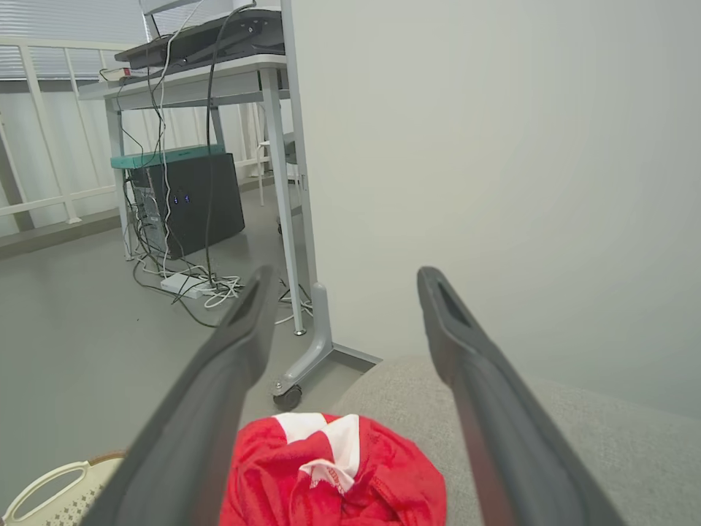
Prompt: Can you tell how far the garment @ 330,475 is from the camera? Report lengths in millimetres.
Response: 262

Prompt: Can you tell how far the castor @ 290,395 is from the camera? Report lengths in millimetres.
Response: 876

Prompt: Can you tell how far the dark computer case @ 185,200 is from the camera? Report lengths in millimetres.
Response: 1756

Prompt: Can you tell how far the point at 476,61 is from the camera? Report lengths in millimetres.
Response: 535

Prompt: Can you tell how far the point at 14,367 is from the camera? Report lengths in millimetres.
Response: 1114

